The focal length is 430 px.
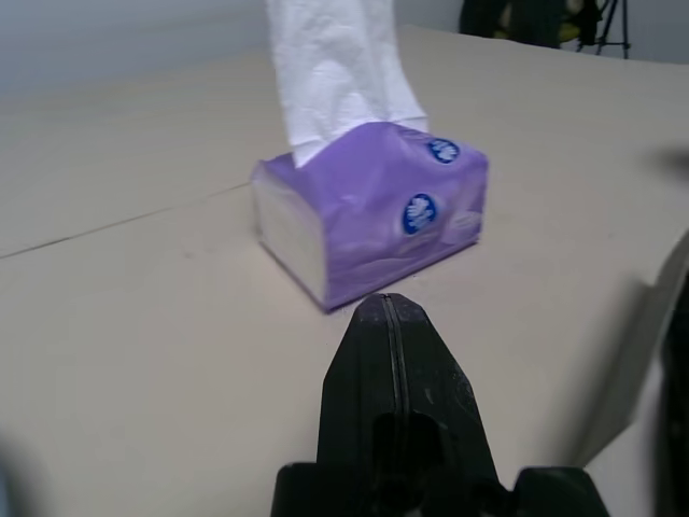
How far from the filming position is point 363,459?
0.069 metres

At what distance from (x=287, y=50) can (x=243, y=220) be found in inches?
5.61

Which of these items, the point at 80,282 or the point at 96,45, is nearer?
the point at 80,282

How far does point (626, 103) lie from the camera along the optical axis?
0.495 meters

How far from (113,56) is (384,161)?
3.602 feet

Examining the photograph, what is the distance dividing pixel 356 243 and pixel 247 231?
12.4 centimetres

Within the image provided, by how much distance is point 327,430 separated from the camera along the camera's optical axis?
7.6cm

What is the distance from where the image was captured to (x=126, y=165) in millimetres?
423

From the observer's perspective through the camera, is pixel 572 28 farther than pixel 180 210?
Yes

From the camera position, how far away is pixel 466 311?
0.758 feet

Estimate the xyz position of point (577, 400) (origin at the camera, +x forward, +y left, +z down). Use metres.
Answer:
(0.183, -0.102, 0.061)

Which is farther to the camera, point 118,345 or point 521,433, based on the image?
point 118,345

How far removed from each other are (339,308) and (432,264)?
69 millimetres

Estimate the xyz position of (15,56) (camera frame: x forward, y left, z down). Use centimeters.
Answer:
(92.9, 73.9, -46.0)

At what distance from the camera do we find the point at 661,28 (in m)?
1.873

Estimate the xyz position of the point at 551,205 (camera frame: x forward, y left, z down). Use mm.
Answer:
(317, -156, -43)

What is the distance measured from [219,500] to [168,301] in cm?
12.9

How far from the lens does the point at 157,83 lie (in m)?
0.711

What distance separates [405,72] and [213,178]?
42.4 cm

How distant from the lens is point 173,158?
1.409 ft

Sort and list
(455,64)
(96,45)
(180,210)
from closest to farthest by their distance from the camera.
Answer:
(180,210), (455,64), (96,45)

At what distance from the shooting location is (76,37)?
0.972m

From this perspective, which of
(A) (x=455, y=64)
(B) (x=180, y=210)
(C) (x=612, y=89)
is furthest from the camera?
(A) (x=455, y=64)
